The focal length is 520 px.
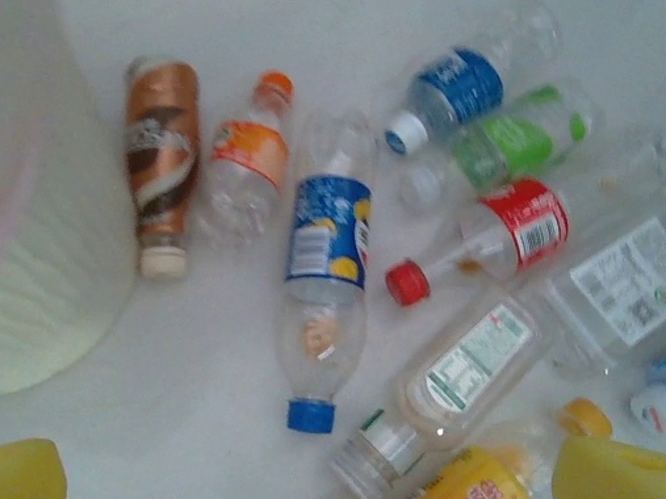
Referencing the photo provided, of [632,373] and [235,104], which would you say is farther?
[235,104]

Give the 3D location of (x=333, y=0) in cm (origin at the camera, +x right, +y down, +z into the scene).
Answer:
(-0.1, -23.7, 50.3)

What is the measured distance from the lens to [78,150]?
23.4cm

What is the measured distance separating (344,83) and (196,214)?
0.190 m

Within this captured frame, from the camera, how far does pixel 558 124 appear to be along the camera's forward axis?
1.309 ft

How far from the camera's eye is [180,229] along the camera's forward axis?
0.372 m

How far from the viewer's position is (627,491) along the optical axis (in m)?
0.076

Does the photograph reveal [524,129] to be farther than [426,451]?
Yes

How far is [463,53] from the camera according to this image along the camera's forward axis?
0.414 m

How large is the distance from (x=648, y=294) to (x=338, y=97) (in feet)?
0.932

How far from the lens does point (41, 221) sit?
0.217 m

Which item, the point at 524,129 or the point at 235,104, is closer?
the point at 524,129

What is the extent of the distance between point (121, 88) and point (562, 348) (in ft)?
1.342

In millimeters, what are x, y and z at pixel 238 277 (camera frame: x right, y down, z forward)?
(-72, 22, 389)

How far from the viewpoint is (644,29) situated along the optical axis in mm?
521

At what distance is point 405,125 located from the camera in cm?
40.9

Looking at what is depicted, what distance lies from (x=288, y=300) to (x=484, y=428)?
161 mm
